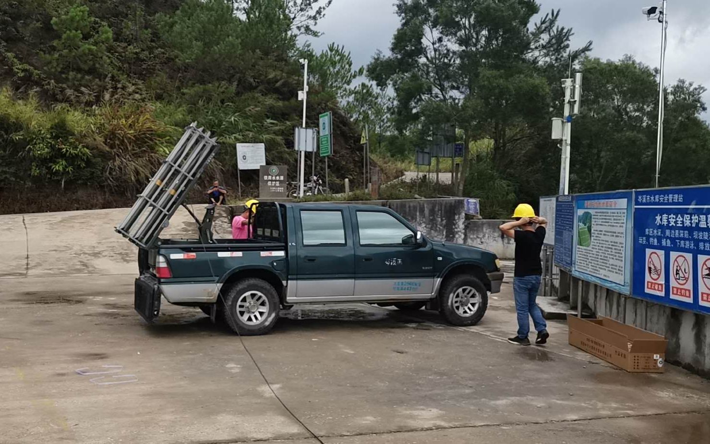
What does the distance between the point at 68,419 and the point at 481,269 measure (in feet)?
20.6

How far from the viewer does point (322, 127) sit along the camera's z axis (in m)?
22.7

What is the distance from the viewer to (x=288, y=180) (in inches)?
1076

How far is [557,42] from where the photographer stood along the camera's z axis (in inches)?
965

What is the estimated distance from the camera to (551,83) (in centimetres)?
2458

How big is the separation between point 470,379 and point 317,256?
2.92 m

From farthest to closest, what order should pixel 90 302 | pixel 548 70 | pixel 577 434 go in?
pixel 548 70 → pixel 90 302 → pixel 577 434

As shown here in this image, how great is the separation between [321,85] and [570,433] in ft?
93.0

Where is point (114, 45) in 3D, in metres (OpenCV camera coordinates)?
(-10.70, -7.84, 30.28)

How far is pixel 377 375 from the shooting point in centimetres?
706

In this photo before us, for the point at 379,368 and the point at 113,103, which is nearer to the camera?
the point at 379,368

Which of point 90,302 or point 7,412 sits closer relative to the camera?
point 7,412

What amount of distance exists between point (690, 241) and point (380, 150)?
32379mm

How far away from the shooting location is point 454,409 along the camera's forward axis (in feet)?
19.4

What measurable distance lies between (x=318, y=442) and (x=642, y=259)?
15.9 ft

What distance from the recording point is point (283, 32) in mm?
29516

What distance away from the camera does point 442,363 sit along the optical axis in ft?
25.0

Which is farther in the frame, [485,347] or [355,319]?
[355,319]

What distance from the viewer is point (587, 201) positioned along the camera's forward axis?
9883mm

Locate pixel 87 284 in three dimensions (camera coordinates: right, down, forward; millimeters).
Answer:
(-5284, 1228, 13422)

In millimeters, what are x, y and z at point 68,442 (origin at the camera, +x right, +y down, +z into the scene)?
(-2047, 1576, 4852)

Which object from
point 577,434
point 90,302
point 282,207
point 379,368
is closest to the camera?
point 577,434

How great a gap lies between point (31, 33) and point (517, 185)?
20701 millimetres
